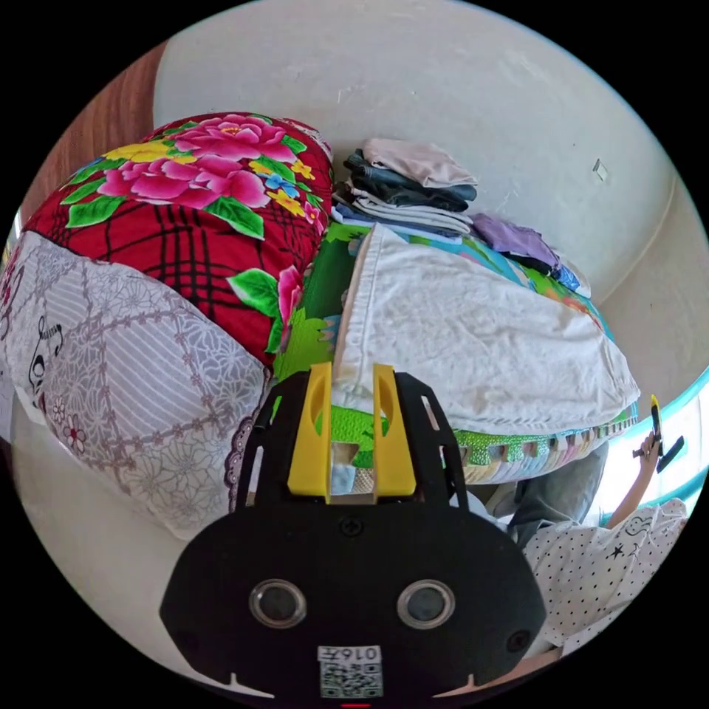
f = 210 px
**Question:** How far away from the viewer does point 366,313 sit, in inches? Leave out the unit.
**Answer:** 11.8

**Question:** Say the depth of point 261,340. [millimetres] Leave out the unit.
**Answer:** 191

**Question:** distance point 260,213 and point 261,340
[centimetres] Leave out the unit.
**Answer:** 19.1

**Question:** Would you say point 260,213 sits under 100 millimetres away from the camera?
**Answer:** no

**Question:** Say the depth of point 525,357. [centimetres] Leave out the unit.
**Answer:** 33.4

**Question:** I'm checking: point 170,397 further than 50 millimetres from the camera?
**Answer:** yes

